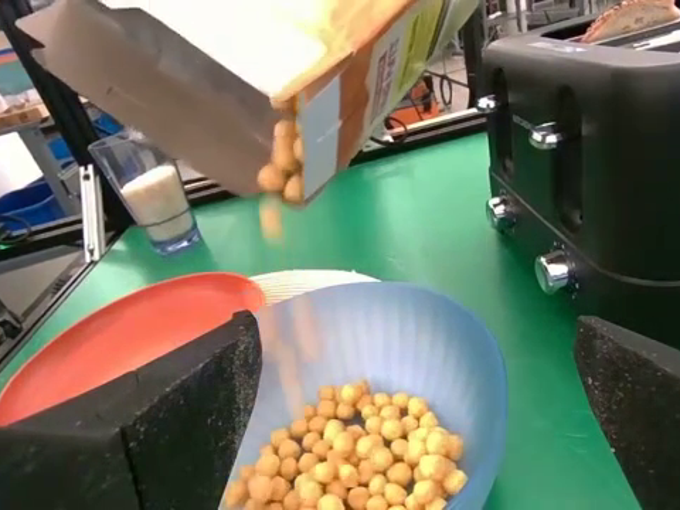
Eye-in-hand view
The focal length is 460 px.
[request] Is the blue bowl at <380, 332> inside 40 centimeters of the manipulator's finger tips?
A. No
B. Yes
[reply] B.
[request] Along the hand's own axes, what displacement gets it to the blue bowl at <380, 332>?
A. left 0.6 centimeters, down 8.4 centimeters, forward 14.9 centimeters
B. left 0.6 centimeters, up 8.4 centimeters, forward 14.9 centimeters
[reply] A.
